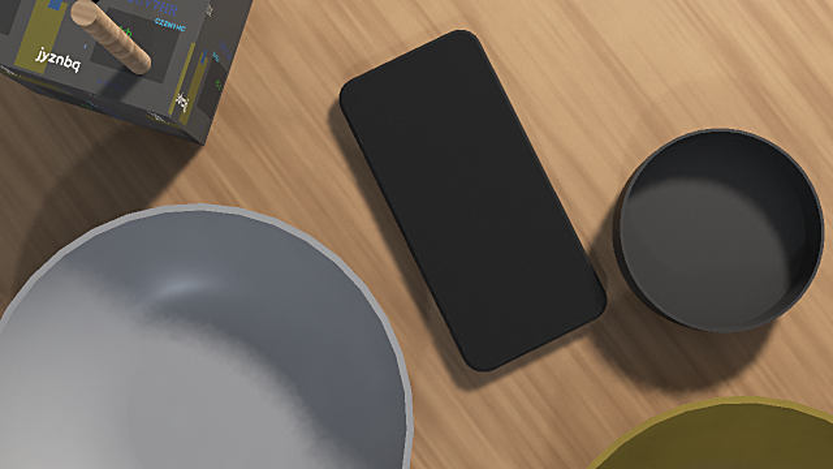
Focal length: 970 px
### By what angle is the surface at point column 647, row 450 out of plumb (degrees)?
39 deg

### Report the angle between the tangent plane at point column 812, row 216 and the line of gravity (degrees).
2 deg

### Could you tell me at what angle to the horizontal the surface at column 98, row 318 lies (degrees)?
34 deg

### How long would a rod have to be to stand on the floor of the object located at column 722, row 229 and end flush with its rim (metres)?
0.016m

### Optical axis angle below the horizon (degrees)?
85 deg

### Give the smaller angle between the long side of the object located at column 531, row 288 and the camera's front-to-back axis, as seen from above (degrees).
30 deg

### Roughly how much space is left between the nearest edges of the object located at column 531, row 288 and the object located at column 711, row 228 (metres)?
0.011m

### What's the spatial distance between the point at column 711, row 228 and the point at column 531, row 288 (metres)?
0.088m

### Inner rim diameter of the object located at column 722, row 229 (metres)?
0.089m

